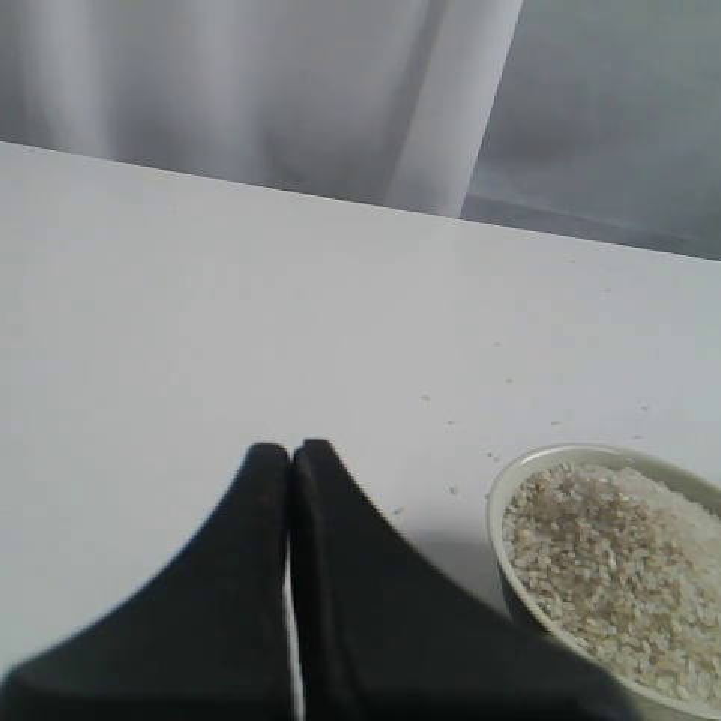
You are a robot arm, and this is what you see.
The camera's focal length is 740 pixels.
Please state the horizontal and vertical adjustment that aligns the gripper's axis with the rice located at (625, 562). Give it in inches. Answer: 5.0 in to the right / 4.3 in down
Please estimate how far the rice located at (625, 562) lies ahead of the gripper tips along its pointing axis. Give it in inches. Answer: 5.1 in
